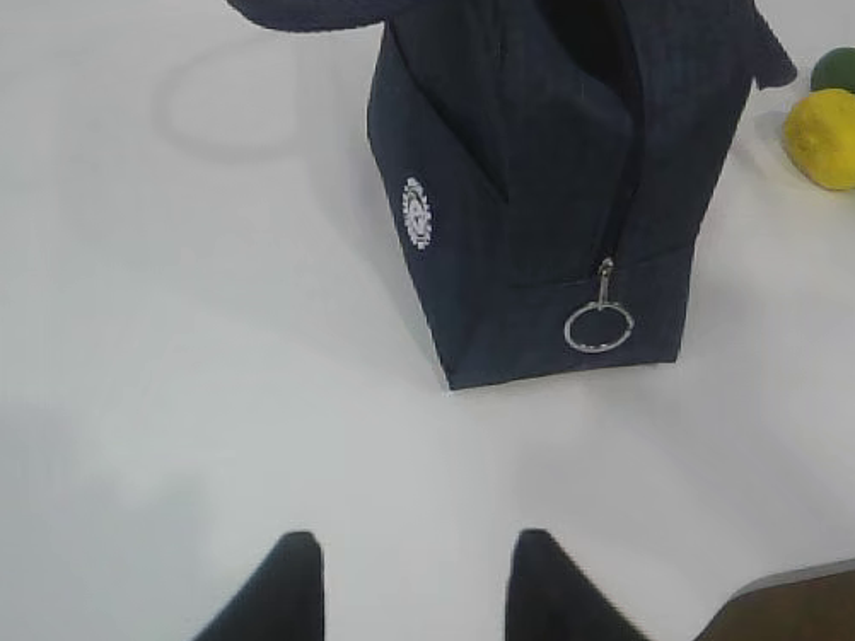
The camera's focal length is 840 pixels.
Image up/down needed from the gripper's centerline for the bag seen at [553, 125]:
up
distance camera to the bag seen at [553, 125]:
306 mm
the bag seen at [553, 125] left/right of gripper:
right
